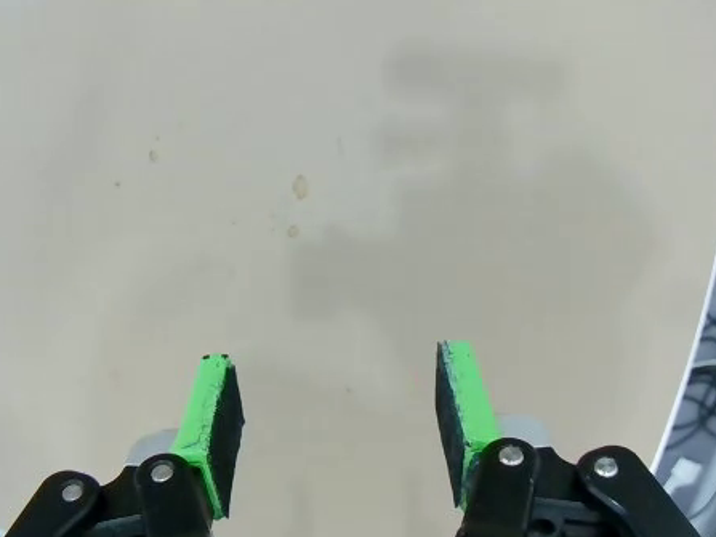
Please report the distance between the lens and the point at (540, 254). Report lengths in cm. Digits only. 28.3
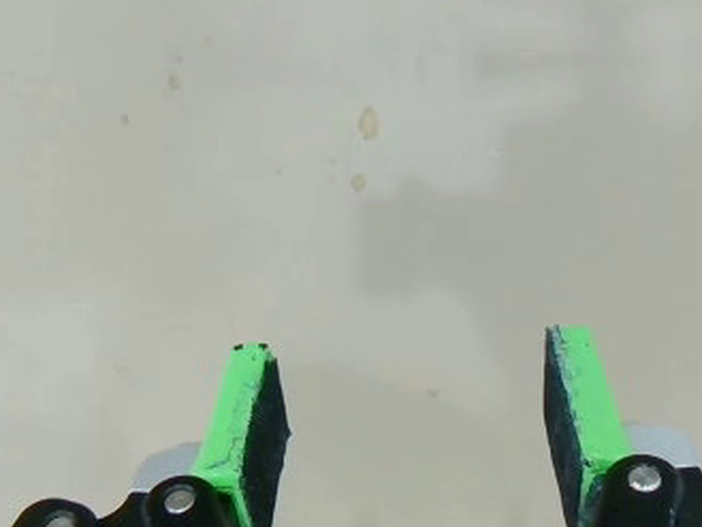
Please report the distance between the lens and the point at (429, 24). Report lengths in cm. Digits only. 26.6
